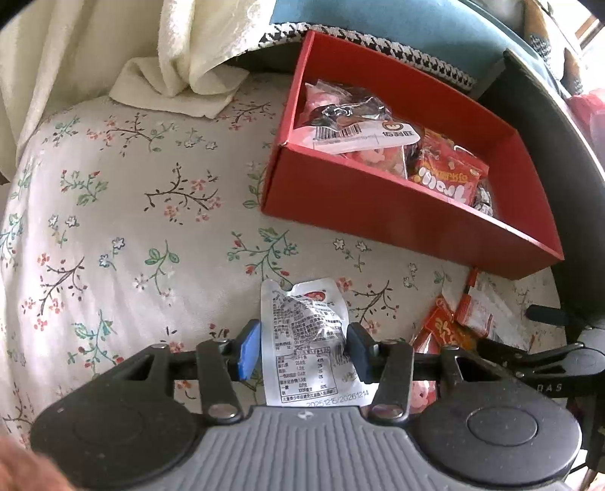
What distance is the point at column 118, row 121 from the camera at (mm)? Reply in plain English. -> In camera coordinates, the point at column 118, row 121 has a depth of 186 mm.
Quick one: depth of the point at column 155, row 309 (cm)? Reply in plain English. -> The distance from the camera to the point at column 155, row 309 is 15.2 cm.
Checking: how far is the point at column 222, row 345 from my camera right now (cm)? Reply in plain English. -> Along the camera's viewing axis, the point at column 222, row 345 is 10.2 cm out.
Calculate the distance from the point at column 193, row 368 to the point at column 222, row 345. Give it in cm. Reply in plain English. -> The distance from the point at column 193, row 368 to the point at column 222, row 345 is 1.7 cm.
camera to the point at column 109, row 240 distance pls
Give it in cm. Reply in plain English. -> In camera coordinates, the point at column 109, row 240 has a depth of 15.5 cm.
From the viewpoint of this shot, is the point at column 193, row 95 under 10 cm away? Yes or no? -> No.
